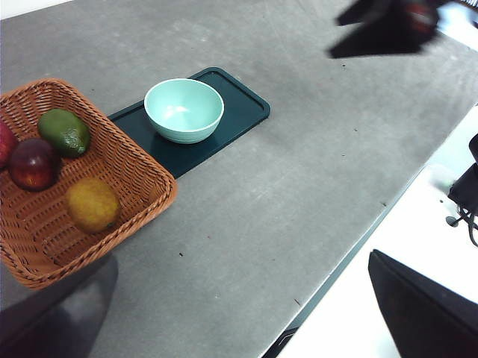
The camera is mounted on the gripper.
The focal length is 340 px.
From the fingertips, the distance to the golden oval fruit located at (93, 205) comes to 33 centimetres.
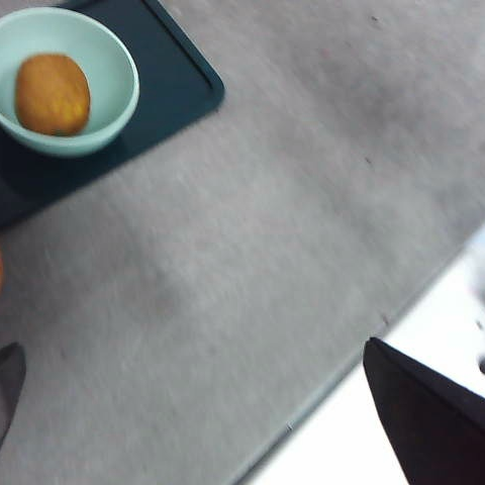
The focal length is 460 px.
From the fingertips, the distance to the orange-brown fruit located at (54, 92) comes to 30 centimetres.
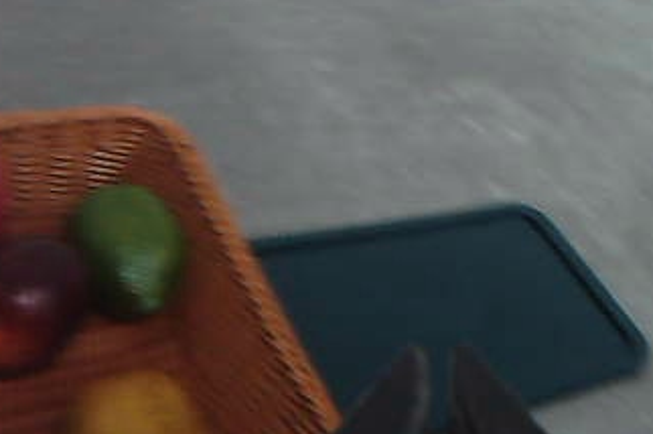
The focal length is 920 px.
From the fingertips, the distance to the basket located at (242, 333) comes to 35 centimetres.
